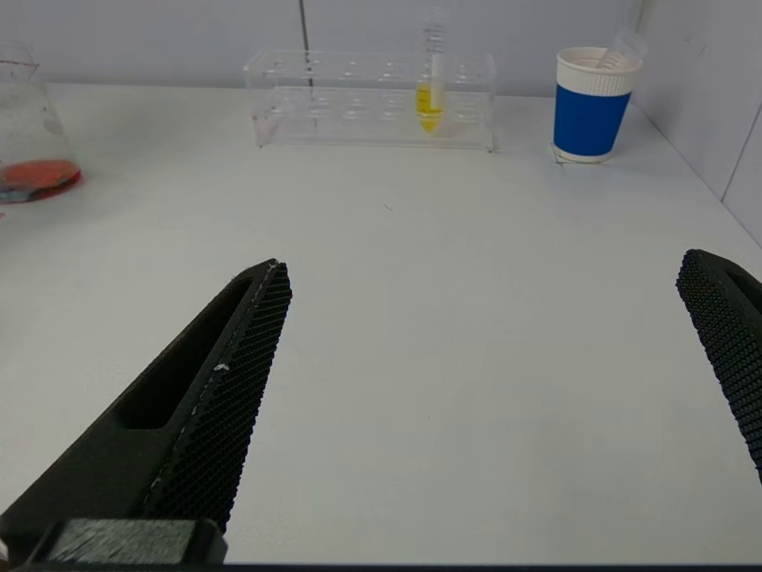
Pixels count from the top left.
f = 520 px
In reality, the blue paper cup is 2.5 in wide.
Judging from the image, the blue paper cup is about 4.4 in long.
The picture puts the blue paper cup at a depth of 17.9 in.
